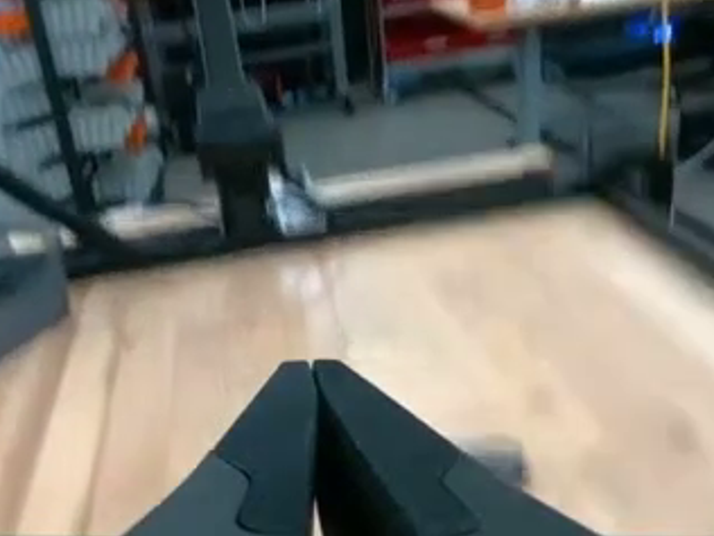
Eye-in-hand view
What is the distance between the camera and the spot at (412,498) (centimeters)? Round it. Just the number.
7

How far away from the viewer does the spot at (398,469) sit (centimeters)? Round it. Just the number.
7

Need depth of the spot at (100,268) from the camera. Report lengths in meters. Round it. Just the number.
0.74

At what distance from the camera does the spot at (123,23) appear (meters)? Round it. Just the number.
2.68

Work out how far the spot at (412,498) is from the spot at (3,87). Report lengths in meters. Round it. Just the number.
2.76

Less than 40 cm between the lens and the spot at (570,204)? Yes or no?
no

